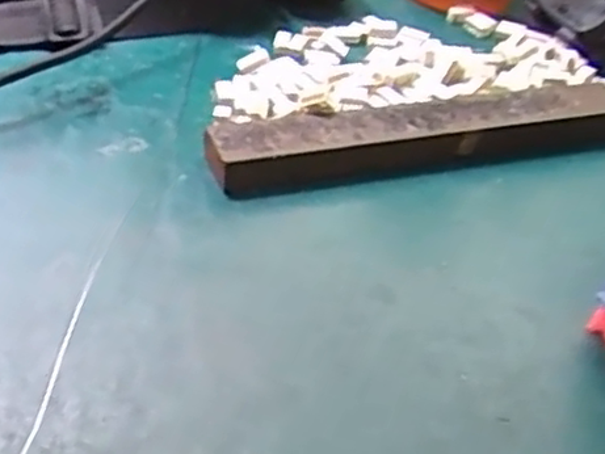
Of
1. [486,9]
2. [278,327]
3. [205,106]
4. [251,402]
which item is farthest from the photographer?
[486,9]

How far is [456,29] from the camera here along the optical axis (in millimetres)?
475

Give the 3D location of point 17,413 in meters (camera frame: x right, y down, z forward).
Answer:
(-0.083, 0.055, 0.249)

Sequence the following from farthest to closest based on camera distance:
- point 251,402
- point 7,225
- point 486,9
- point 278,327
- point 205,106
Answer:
1. point 486,9
2. point 205,106
3. point 7,225
4. point 278,327
5. point 251,402

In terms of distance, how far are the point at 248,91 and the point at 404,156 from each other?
0.086m

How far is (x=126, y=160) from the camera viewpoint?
0.360 metres

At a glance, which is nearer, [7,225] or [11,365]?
[11,365]

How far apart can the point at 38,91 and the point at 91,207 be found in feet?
0.307

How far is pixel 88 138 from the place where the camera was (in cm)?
37.2

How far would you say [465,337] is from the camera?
0.287m

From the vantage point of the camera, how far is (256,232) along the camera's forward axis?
329 mm

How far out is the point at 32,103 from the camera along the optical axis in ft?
1.283

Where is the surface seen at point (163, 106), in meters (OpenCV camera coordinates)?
(-0.064, -0.056, 0.394)

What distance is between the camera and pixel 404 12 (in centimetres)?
48.5

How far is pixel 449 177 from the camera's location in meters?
0.366

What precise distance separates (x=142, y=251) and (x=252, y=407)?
8.5cm

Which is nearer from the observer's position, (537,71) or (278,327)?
(278,327)

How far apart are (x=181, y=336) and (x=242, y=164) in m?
0.086

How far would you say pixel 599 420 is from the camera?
26.5 centimetres

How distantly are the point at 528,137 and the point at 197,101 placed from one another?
0.151m

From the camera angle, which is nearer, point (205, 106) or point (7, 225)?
point (7, 225)

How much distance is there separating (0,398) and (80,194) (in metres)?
0.107

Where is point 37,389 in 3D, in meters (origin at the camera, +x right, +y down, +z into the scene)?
(-0.081, 0.049, 0.259)
